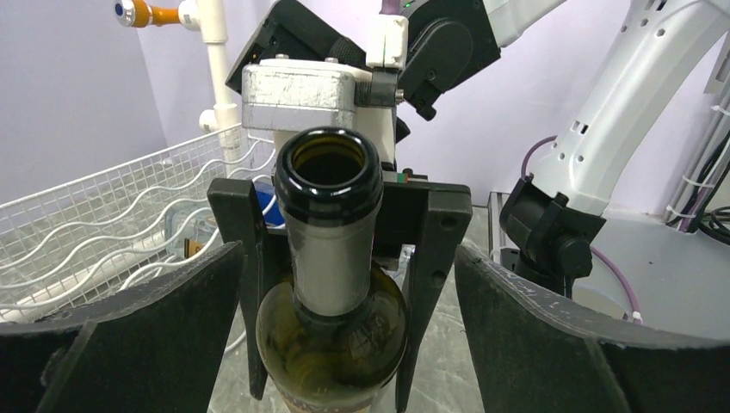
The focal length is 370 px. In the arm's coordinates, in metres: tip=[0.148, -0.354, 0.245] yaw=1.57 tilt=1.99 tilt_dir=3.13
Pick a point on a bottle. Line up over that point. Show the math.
Bottle: pixel (330, 322)
Going straight down, the gripper lands: below the picture
Error right in the picture ≈ -0.008 m
Error up in the picture ≈ -0.011 m (measured parallel to the ground, though from here the point appears above the landing spot)
Picture right, in the arm's axes = (cos(yaw), sin(yaw)) = (cos(1.57), sin(1.57)) = (0.001, 1.000)
Picture up, in the arm's axes = (-sin(yaw), cos(yaw)) = (-1.000, 0.001)
Move = error right × picture right + error up × picture up = -0.008 × (0.001, 1.000) + (-0.011) × (-1.000, 0.001) = (0.011, -0.008) m
Target = tip + move = (0.148, -0.354) + (0.011, -0.008) = (0.159, -0.362) m
Distance to move = √(0.011² + (-0.008)²) = 0.014 m
Lined up already (within 0.02 m)? 0.014 < 0.02, so yes
